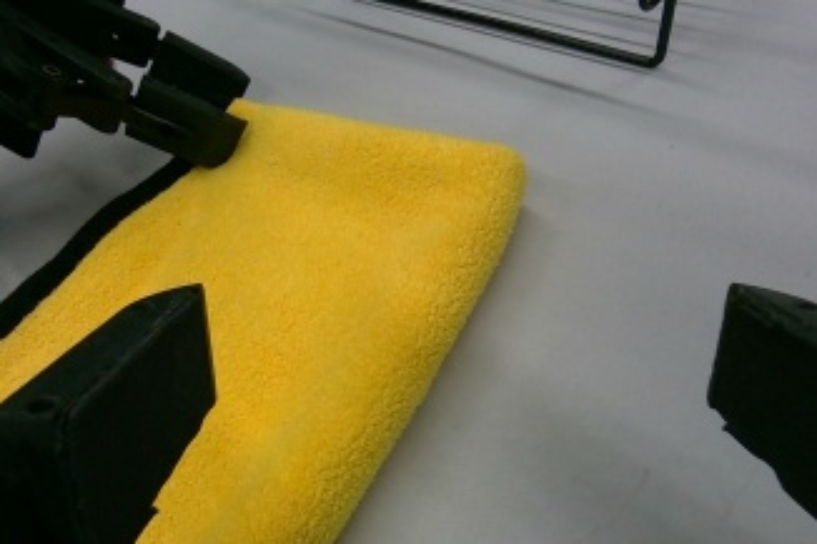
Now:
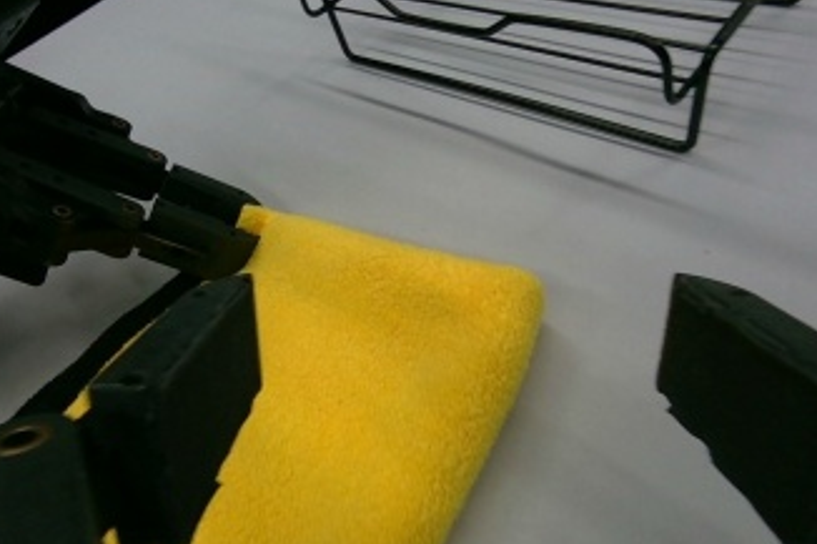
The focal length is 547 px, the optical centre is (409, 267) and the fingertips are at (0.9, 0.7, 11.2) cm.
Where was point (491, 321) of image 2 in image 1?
[480, 187]
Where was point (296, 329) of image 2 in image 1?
[293, 207]
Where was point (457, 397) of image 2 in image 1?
[449, 248]
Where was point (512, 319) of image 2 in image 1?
[499, 186]
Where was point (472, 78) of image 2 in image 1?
[455, 5]
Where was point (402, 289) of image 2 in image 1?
[397, 163]
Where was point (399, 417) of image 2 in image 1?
[396, 266]
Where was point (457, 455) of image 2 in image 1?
[448, 296]
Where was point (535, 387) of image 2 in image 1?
[516, 250]
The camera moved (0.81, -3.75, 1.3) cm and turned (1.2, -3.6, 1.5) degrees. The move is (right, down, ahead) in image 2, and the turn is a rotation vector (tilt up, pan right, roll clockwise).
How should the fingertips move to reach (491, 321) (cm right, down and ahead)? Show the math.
Match in image 1: (480, 187)
Lens distortion: small
Without the rotation = (480, 187) rotated by (-1.2, 3.6, -1.5) degrees = (513, 196)
Parallax in y = 196 - 321 = -125 px
Pixels from centre = 196 - 267 = -71 px
Depth = (focal length · move down - pixels from centre · move ahead) / parallax = (547 · (-3.75) - (-71) · 1.3) / (-125) = (-2051.25 - (-92.3)) / (-125) = -1958.95 / (-125) = 15.7 cm
Right of the camera = (x - centre x) · depth / focal length = (491 - 409) · 15.7 / 547 = 2.4 cm
Down from the camera = (y - centre y) · depth / focal length = (321 - 267) · 15.7 / 547 = 1.5 cm
Offset = (right, down, depth) - fingertips = (2.4, 1.5, 15.7) - (0.9, 0.7, 11.2) = (1.5, 0.8, 4.5) cm
Would the fingertips close on that exact spot? no
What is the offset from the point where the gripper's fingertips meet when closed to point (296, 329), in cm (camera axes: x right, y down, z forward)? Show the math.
Match in image 1: (293, 207)
Lens distortion: small
Without the rotation = (293, 207) rotated by (-1.2, 3.6, -1.5) degrees = (327, 222)
Parallax in y = 222 - 329 = -107 px
Pixels from centre = 222 - 267 = -45 px
Depth = (focal length · move down - pixels from centre · move ahead) / parallax = (547 · (-3.75) - (-45) · 1.3) / (-107) = (-2051.25 - (-58.5)) / (-107) = -1992.75 / (-107) = 18.6 cm
Right of the camera = (x - centre x) · depth / focal length = (296 - 409) · 18.6 / 547 = -3.8 cm
Down from the camera = (y - centre y) · depth / focal length = (329 - 267) · 18.6 / 547 = 2.1 cm
Offset = (right, down, depth) - fingertips = (-3.8, 2.1, 18.6) - (0.9, 0.7, 11.2) = (-4.7, 1.4, 7.4) cm
Would the fingertips close on that exact spot? no
